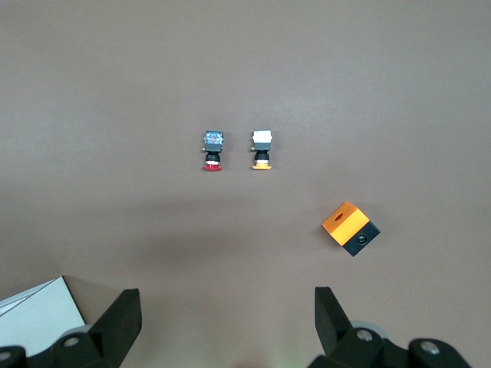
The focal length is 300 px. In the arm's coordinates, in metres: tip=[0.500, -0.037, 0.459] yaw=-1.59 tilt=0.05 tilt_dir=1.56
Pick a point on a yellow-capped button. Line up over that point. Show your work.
Yellow-capped button: at (261, 149)
Going straight down, the gripper lands at: (252, 187)
Gap right in the picture ≈ 0.019 m
Gap up in the picture ≈ 0.080 m
Picture right, in the arm's axes = (cos(yaw), sin(yaw)) = (cos(-1.59), sin(-1.59)) = (-0.019, -1.000)
Picture up, in the arm's axes = (-sin(yaw), cos(yaw)) = (1.000, -0.019)
Move = gap right × picture right + gap up × picture up = 0.019 × (-0.019, -1.000) + 0.080 × (1.000, -0.019) = (0.080, -0.021) m
New position = tip + move = (0.500, -0.037) + (0.080, -0.021) = (0.580, -0.058) m
Length of the move = √(0.080² + (-0.021)²) = 0.083 m
Lined up before the move (within 0.02 m)? 0.083 ≥ 0.02, so no
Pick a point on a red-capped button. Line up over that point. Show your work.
Red-capped button: at (212, 149)
Going straight down, the gripper lands at: (252, 187)
Gap right in the picture ≈ -0.078 m
Gap up in the picture ≈ 0.080 m
Picture right, in the arm's axes = (cos(yaw), sin(yaw)) = (cos(-1.59), sin(-1.59)) = (-0.019, -1.000)
Picture up, in the arm's axes = (-sin(yaw), cos(yaw)) = (1.000, -0.019)
Move = gap right × picture right + gap up × picture up = -0.078 × (-0.019, -1.000) + 0.080 × (1.000, -0.019) = (0.081, 0.076) m
New position = tip + move = (0.500, -0.037) + (0.081, 0.076) = (0.581, 0.039) m
Length of the move = √(0.081² + 0.076²) = 0.111 m
Lined up before the move (within 0.02 m)? 0.111 ≥ 0.02, so no
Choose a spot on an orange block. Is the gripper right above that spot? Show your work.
Orange block: at (350, 229)
Going straight down, the gripper lands at: (252, 187)
Gap right in the picture ≈ 0.186 m
Gap up in the picture ≈ -0.070 m
Picture right, in the arm's axes = (cos(yaw), sin(yaw)) = (cos(-1.59), sin(-1.59)) = (-0.019, -1.000)
Picture up, in the arm's axes = (-sin(yaw), cos(yaw)) = (1.000, -0.019)
Move = gap right × picture right + gap up × picture up = 0.186 × (-0.019, -1.000) + (-0.070) × (1.000, -0.019) = (-0.074, -0.185) m
New position = tip + move = (0.500, -0.037) + (-0.074, -0.185) = (0.426, -0.222) m
Length of the move = √((-0.074)² + (-0.185)²) = 0.199 m
Lined up (within 0.02 m)? 0.199 ≥ 0.02, so no
